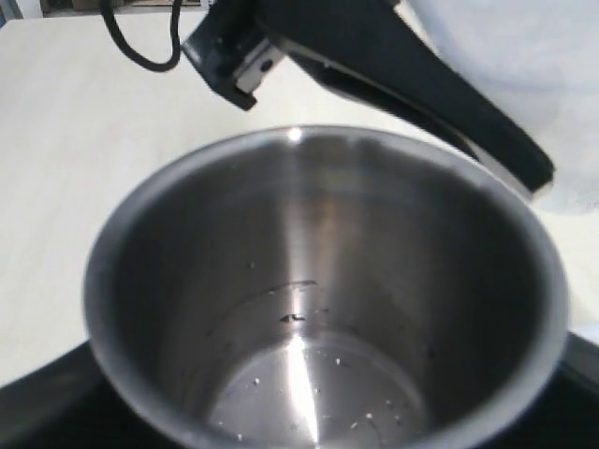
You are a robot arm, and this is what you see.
[request] how far away is the spot at (89,88) from the camera in this shot
No need to be exact.
[reply] 424 millimetres
[request] farther from camera: the spot at (557,243) or the spot at (589,324)?
[reply] The spot at (557,243)
[request] closer one? the spot at (44,224) / the spot at (34,156)
[reply] The spot at (44,224)
[request] What's the camera depth reading for the spot at (27,135)? No need to be exact.
[reply] 358 millimetres
[request] In this picture, how far from the camera is the spot at (115,175)? No need to be exact.
[reply] 319 millimetres
